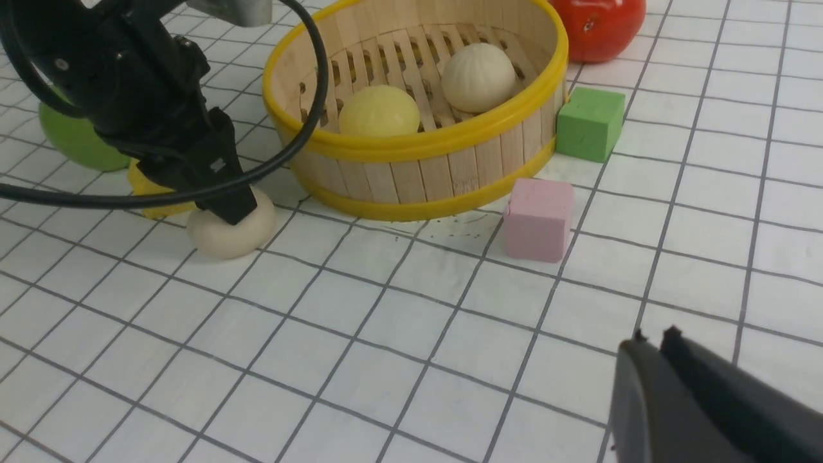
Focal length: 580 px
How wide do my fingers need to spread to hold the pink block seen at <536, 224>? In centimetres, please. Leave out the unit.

3.6

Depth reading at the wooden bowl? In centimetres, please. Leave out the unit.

36.1

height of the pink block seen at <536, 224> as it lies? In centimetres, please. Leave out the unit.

3.6

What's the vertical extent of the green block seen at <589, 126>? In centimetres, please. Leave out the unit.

3.3

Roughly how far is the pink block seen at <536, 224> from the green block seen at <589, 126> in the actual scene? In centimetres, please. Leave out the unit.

9.8

